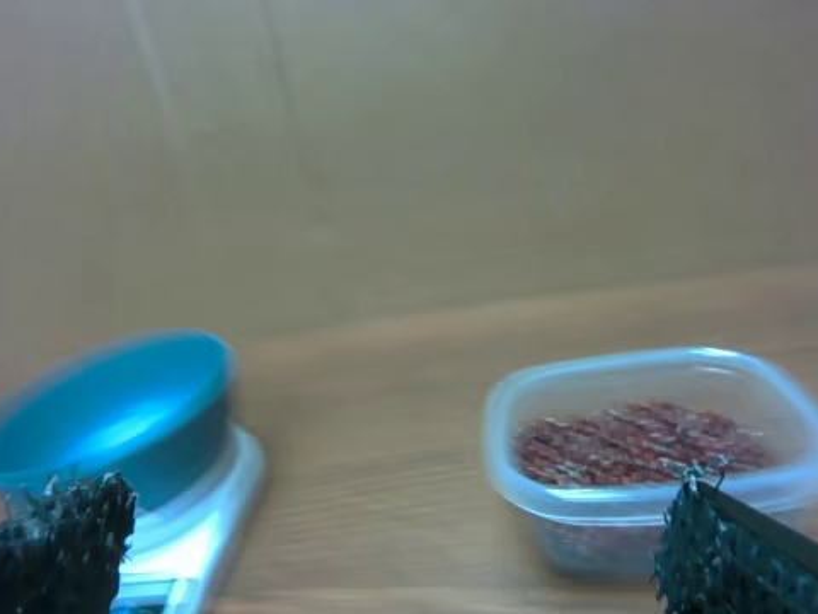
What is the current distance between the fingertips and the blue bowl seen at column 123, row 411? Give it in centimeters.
Around 42.0 centimeters.
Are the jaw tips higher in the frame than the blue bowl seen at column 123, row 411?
No.
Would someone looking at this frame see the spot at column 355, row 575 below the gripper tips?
Yes.
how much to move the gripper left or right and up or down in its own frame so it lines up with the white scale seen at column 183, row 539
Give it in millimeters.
139 millimeters to the left; 206 millimeters down.
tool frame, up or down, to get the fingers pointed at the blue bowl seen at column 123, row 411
Down.
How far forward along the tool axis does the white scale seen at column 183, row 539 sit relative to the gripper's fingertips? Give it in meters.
Around 0.179 meters.
